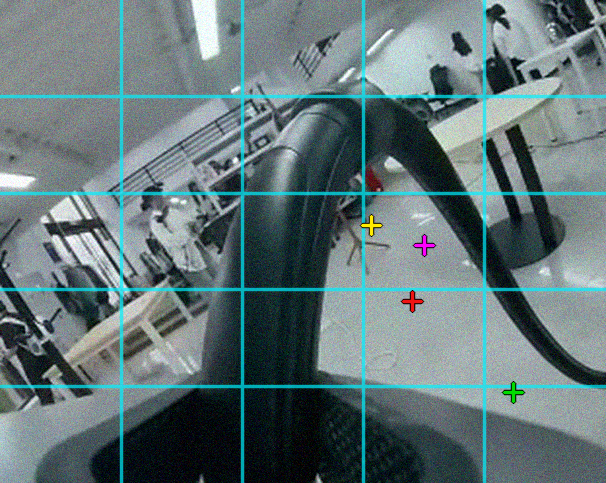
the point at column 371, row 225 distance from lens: 3.3 m.
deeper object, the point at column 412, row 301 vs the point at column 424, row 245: The point at column 424, row 245.
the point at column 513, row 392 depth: 0.9 m.
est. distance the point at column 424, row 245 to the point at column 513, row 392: 1.4 m.
